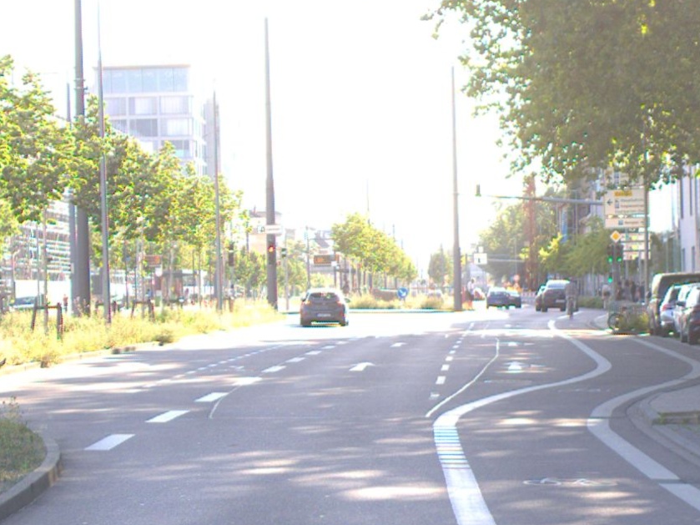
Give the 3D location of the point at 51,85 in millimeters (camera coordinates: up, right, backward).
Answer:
(3214, -5451, -52294)

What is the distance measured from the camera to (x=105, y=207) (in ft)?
241

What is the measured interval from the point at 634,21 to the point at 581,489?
98.2ft

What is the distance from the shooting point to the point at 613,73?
53.6 meters

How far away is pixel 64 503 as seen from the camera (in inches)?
813

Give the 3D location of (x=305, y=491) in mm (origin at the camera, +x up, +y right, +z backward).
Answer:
(-1755, -339, -22064)

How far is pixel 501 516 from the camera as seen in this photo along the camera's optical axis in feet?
64.8

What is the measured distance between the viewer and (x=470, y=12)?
53.0 m

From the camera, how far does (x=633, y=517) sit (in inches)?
768

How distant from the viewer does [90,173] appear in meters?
62.4

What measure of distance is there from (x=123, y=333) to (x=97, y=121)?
11879 millimetres

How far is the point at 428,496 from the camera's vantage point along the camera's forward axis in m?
21.7

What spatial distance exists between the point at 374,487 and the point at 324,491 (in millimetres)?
822

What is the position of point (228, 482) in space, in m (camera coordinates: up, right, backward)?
(-1.77, -0.98, -23.01)

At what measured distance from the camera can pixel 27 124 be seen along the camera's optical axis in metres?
51.7
